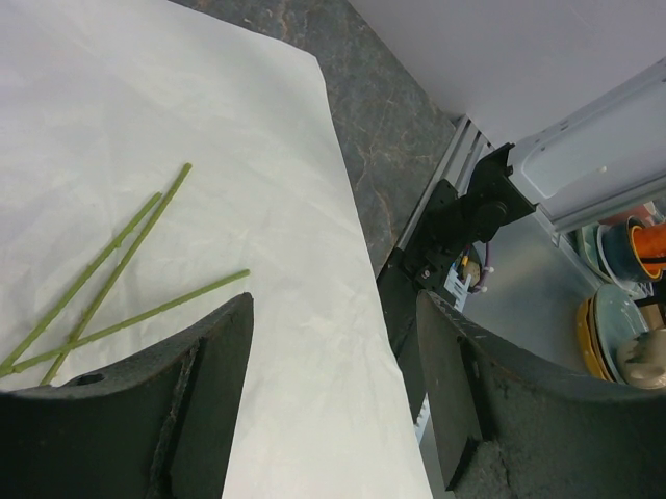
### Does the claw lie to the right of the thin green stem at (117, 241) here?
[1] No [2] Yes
[2]

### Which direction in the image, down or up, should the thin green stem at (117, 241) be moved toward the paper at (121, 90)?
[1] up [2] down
[1]

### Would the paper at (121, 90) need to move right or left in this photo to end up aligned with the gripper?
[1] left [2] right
[2]

